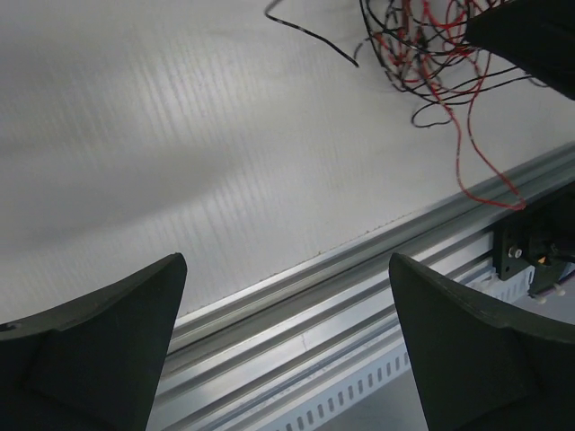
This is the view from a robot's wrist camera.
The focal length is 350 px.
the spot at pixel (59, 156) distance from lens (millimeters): 178
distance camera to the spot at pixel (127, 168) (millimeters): 192
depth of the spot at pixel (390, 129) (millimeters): 255
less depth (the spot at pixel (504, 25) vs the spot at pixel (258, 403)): spot at pixel (504, 25)
